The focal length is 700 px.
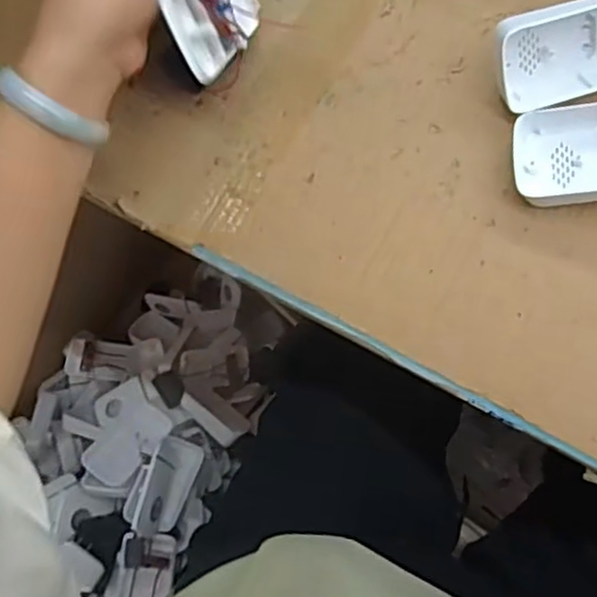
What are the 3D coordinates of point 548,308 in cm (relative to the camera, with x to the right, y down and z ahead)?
(15.3, 0.6, 40.8)

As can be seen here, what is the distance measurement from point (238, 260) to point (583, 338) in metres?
0.217

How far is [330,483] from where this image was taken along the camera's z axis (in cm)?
61.4

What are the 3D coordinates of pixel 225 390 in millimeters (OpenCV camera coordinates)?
(-93, 124, 1014)

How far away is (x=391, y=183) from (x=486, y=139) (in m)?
0.069

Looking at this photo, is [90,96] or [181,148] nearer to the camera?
[90,96]

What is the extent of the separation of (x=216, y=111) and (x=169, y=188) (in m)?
0.060

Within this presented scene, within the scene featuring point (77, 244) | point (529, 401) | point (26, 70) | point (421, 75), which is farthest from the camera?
point (77, 244)

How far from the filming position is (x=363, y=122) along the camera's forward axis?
0.452 metres

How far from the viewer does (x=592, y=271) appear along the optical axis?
0.408m

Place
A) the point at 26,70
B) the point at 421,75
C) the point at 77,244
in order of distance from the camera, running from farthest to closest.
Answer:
1. the point at 77,244
2. the point at 421,75
3. the point at 26,70

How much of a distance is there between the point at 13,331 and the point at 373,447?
1.050 feet

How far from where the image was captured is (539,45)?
0.420 meters

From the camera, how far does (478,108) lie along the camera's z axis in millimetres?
440

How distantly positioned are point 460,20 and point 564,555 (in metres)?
0.399

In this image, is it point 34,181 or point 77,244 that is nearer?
point 34,181

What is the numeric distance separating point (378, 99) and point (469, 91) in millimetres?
61

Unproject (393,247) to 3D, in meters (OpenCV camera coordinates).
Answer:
(0.061, -0.033, 0.433)

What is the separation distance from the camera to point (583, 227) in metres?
0.413

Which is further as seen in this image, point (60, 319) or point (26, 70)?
point (60, 319)

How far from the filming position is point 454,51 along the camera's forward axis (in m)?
0.452

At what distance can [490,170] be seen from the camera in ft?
1.410

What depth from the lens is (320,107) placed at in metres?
0.457
